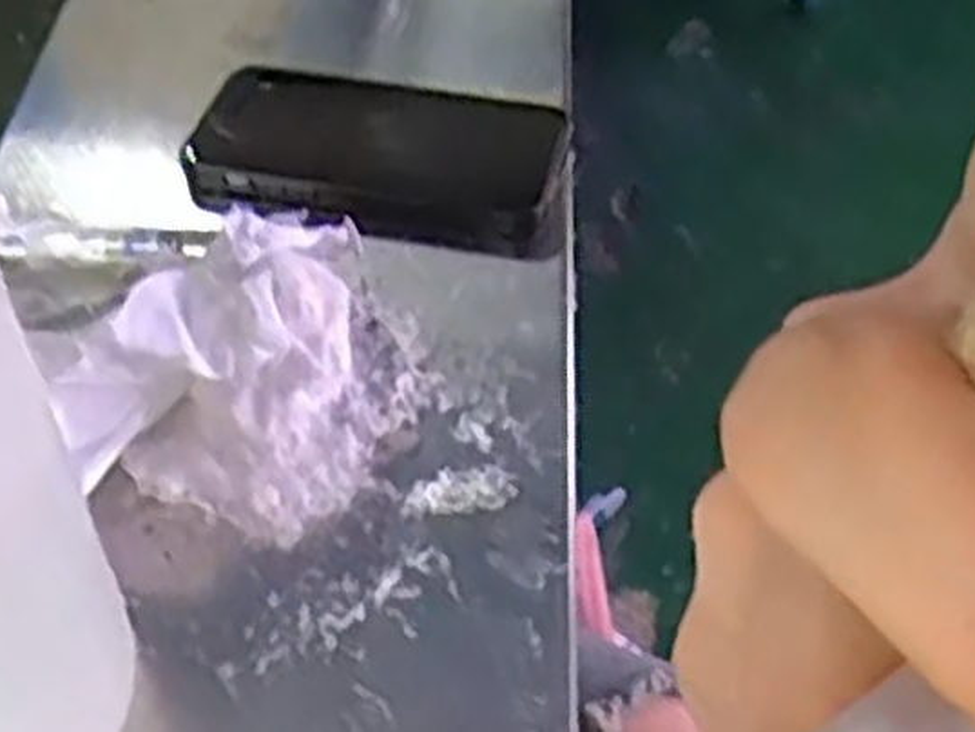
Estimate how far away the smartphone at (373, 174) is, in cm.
55.0
